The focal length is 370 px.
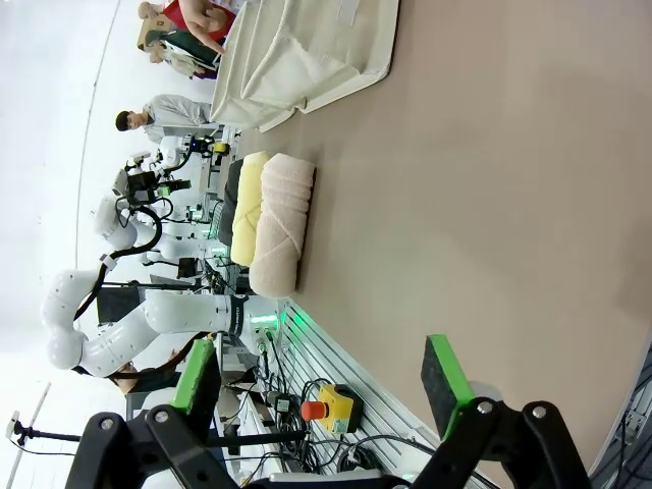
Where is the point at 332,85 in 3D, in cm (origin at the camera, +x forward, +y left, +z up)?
(44.7, -0.7, 21.6)

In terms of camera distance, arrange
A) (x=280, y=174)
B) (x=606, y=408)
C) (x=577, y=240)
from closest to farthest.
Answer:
1. (x=606, y=408)
2. (x=577, y=240)
3. (x=280, y=174)

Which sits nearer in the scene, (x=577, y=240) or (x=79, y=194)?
(x=577, y=240)

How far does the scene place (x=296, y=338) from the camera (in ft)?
3.149

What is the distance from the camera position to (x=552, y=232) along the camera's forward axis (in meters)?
0.201

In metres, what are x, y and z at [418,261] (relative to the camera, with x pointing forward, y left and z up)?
(0.322, -0.081, -0.009)

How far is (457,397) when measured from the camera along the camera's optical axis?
0.110m

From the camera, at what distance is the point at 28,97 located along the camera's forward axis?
3793 millimetres

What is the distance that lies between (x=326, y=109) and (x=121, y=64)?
18.907 feet

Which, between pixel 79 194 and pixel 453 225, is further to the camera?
pixel 79 194

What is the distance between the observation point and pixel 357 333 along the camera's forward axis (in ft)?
1.345

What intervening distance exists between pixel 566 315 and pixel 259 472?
1.211m

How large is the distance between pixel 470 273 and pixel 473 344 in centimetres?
5.4

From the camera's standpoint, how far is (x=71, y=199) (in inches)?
170.63

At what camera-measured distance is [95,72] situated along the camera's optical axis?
432.1 cm

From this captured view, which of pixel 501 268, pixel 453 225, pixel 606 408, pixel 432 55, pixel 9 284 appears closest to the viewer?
pixel 606 408

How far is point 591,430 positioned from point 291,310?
87.6cm

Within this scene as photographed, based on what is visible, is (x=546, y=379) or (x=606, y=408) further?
(x=546, y=379)

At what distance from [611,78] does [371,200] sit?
27.9 centimetres

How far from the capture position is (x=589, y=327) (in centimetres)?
17.2

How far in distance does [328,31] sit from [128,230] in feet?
2.904

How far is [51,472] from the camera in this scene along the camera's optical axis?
219.8cm

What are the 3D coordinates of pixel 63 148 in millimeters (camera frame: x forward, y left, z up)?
(4208, 3777, 1483)
